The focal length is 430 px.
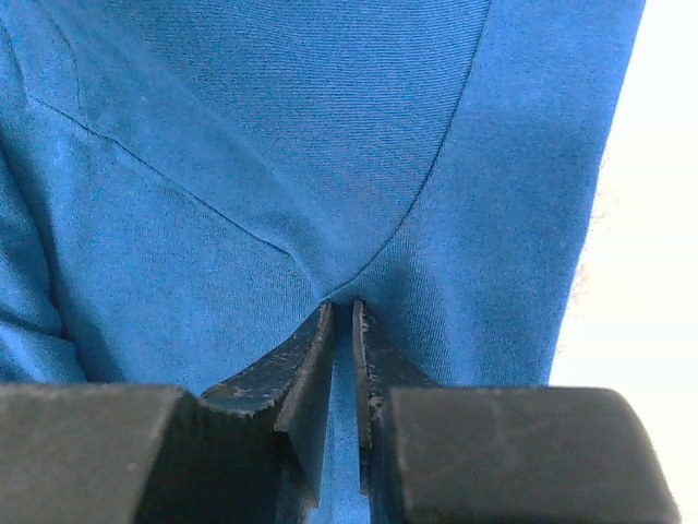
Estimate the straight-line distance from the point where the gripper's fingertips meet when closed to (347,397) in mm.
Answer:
30

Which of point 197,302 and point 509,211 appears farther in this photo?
point 197,302

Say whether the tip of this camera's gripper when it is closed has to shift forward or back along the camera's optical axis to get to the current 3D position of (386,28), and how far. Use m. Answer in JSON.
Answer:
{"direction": "back", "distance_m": 0.021}

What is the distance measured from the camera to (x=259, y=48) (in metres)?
0.136

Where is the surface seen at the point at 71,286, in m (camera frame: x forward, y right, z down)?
(0.165, -0.111, 0.010)

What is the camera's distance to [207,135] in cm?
14.5

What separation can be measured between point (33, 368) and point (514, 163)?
0.596ft

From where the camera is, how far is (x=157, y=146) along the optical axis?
14.8 centimetres

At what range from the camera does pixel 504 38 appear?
124 millimetres

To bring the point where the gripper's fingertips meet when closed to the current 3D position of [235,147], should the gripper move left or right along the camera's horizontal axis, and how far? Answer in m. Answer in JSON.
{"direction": "left", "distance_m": 0.036}

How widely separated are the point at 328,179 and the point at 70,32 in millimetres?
100

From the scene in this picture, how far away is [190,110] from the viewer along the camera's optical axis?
5.64 inches

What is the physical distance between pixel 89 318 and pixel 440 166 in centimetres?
14.5

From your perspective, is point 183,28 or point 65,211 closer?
point 183,28

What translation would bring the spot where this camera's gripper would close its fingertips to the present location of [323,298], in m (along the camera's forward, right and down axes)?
(0.000, -0.007, -0.005)

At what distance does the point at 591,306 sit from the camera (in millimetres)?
141

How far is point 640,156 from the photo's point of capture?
5.09 inches

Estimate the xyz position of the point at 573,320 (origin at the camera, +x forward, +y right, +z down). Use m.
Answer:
(0.143, 0.072, 0.020)

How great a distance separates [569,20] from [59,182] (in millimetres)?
178

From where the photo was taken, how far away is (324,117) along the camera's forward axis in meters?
0.138

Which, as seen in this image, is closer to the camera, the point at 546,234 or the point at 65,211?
the point at 546,234

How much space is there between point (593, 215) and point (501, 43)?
0.060m

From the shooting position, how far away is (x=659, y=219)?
0.132 metres

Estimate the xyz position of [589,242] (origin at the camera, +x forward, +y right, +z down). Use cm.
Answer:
(13.7, 7.4, -0.5)

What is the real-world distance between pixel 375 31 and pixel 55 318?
0.505 feet
